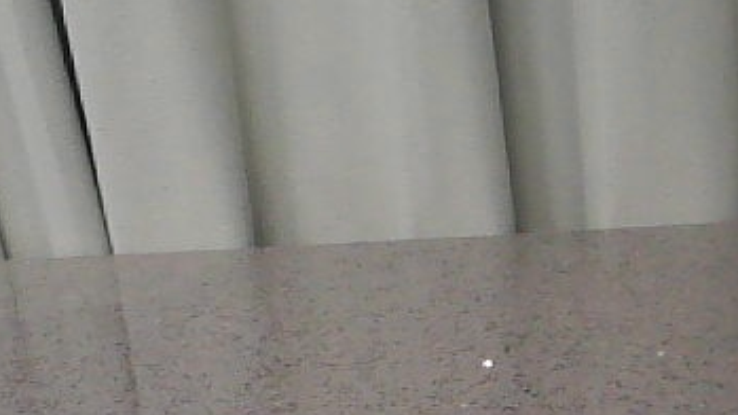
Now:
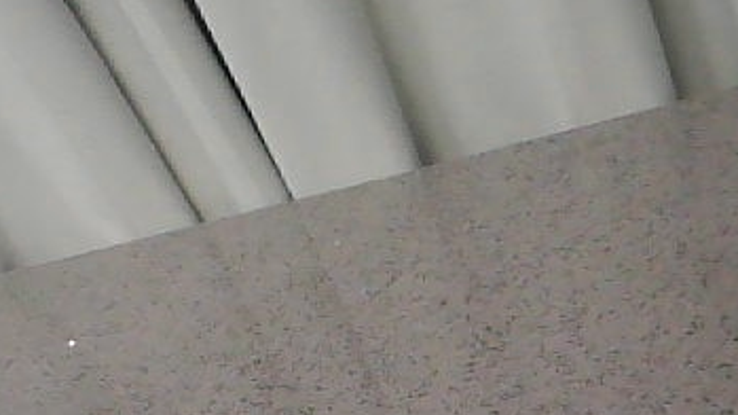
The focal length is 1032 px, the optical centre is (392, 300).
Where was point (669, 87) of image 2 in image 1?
[510, 222]
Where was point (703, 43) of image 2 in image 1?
[548, 185]
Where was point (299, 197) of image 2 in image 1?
[118, 253]
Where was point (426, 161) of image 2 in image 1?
[260, 244]
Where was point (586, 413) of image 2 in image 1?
out of view
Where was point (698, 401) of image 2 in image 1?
out of view
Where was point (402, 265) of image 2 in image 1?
[206, 309]
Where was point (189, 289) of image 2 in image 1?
out of view
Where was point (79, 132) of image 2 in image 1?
out of view
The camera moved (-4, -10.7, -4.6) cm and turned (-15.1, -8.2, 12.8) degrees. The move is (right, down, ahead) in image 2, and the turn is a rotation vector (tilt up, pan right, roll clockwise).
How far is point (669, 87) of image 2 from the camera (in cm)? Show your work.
Match in image 1: (510, 222)
Lens distortion: small
Without the rotation = (510, 222) rotated by (15.1, 8.2, -12.8) degrees = (620, -113)
Disparity in y = -113 − 87 = -200 px
Pixels from centre = -113 − 300 = -413 px
Depth = (focal length × move down − pixels from centre × move ahead) / disparity = (1032 × (-10.7) − (-413) × (-4.6)) / (-200) = (-11042.4 − 1899.8) / (-200) = -12942.2 / (-200) = 64.7 cm
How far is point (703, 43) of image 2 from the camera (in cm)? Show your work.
Match in image 1: (548, 185)
Lens distortion: small
Without the rotation = (548, 185) rotated by (15.1, 8.2, -12.8) degrees = (655, -167)
Disparity in y = -167 − 43 = -210 px
Pixels from centre = -167 − 300 = -467 px
Depth = (focal length × move down − pixels from centre × move ahead) / disparity = (1032 × (-10.7) − (-467) × (-4.6)) / (-210) = (-11042.4 − 2148.2) / (-210) = -13190.6 / (-210) = 62.8 cm
